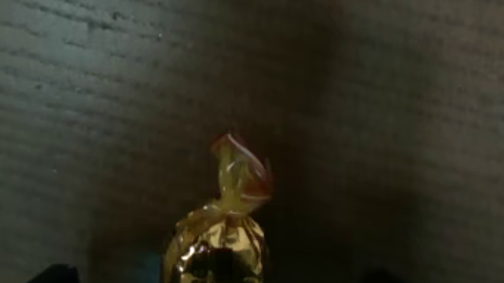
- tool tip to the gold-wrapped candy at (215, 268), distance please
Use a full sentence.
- The gold-wrapped candy at (215, 268) sits 16 mm from the gripper's fingertips.
